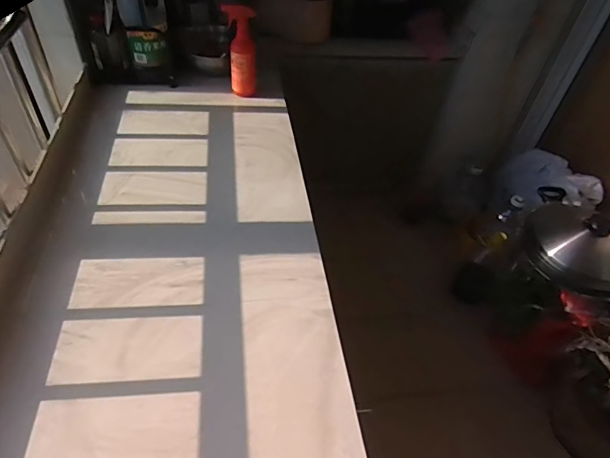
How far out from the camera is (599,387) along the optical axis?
1.187m

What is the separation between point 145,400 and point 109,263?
0.890 ft

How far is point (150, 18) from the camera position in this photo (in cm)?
113.9

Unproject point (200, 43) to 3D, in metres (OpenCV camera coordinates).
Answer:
(-0.328, -0.582, 1.305)

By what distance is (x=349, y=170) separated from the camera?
2.033 m

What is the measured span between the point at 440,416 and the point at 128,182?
137.4cm

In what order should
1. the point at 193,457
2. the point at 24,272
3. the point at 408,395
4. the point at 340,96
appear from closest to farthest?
the point at 193,457 < the point at 24,272 < the point at 408,395 < the point at 340,96

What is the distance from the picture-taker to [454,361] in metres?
1.644

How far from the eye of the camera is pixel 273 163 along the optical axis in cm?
99.8

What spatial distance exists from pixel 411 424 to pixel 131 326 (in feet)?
4.158

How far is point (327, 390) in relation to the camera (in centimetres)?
62.1

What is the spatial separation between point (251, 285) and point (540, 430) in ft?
4.290

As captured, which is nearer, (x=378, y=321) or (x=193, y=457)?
(x=193, y=457)

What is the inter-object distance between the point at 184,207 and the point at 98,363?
36.7 cm

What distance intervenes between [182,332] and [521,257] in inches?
51.99

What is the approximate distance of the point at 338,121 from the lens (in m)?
1.931

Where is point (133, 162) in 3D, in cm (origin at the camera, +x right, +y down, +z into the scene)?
(-39.0, -15.2, 94.5)

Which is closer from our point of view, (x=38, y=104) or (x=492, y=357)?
(x=38, y=104)

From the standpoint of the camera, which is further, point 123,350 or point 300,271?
point 300,271

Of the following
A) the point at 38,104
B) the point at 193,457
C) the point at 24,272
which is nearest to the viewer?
the point at 193,457

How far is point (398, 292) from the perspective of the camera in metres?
1.832

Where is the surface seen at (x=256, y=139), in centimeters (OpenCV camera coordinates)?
(-12.4, -22.9, 106.2)

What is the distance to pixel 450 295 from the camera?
1.861 meters
